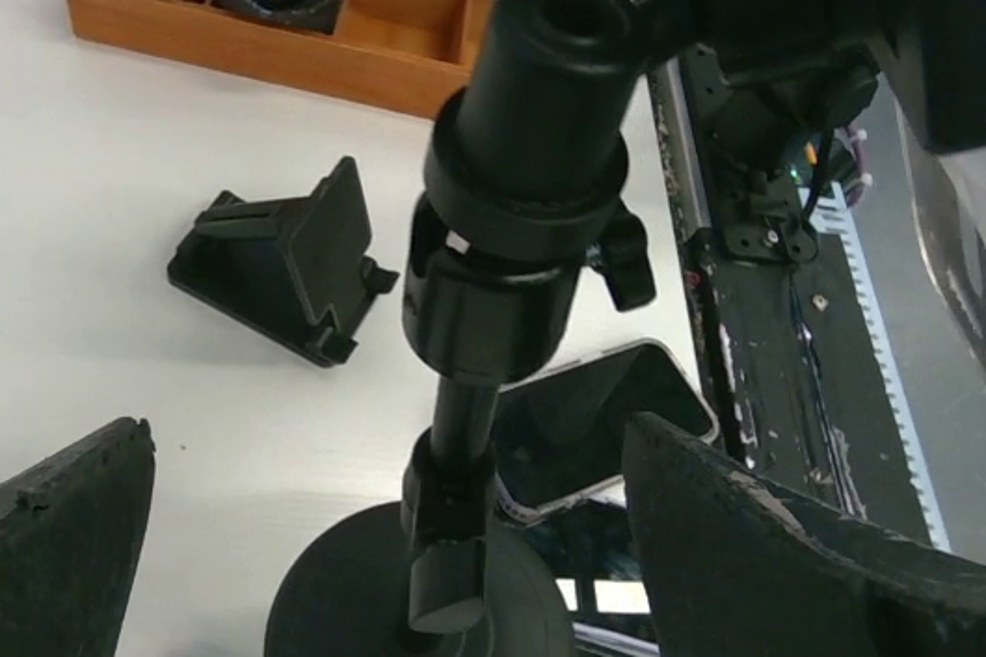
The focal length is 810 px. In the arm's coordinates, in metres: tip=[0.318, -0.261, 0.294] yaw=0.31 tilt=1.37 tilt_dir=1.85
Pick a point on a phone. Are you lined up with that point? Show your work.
Phone: at (560, 415)
Where the gripper would land if it went straight down: (327, 594)
Gap right in the picture ~ 0.137 m
Gap up in the picture ~ 0.120 m
Picture right, in the arm's axes = (cos(yaw), sin(yaw)) = (cos(0.31), sin(0.31)) = (0.952, 0.305)
Picture up, in the arm's axes = (-sin(yaw), cos(yaw)) = (-0.305, 0.952)
Move = gap right * picture right + gap up * picture up = 0.137 * (0.952, 0.305) + 0.120 * (-0.305, 0.952) = (0.094, 0.156) m
Target = tip + move = (0.318, -0.261) + (0.094, 0.156) = (0.412, -0.105) m
Length of the move = sqrt(0.094**2 + 0.156**2) = 0.182 m
Lined up (within 0.02 m)? 0.182 >= 0.02, so no
